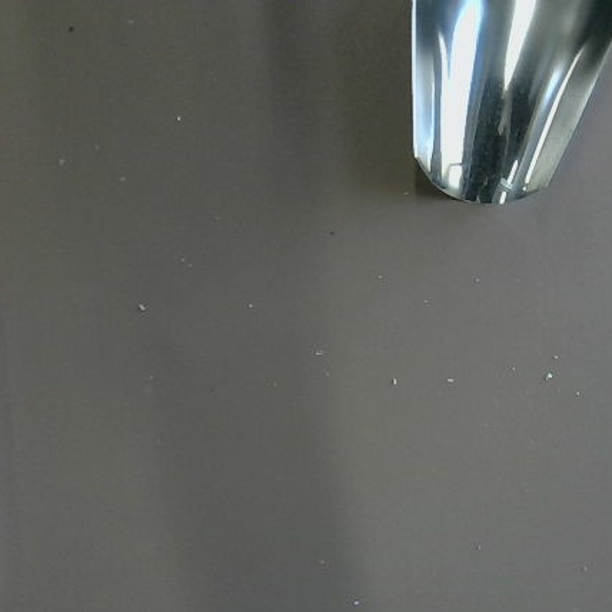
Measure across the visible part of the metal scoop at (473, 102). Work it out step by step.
True span ≈ 8.1 cm
Opposite edges: (413, 102), (585, 102)
Span in the image = 585 - 413 = 172 px
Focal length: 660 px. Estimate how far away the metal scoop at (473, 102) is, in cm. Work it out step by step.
Distance = focal length · true span / span in the image = 660 · 8.1 / 172 = 31.1 cm
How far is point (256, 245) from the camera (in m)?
0.342
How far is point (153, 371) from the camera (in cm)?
34.8
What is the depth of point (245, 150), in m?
0.338
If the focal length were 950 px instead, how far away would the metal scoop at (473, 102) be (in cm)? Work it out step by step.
Distance = focal length · true span / span in the image = 950 · 8.1 / 172 = 44.7 cm
